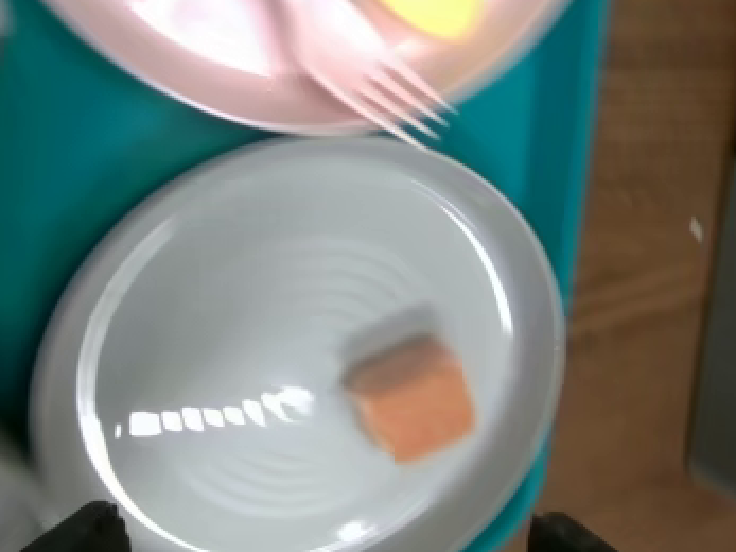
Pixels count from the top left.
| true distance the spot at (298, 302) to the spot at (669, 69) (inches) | 6.5 |
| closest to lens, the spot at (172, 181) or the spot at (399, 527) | spot at (172, 181) |
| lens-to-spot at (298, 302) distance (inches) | 9.4 |
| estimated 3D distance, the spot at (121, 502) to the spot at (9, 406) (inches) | 2.1 |
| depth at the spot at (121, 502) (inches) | 9.3 |
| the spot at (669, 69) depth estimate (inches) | 10.5 |
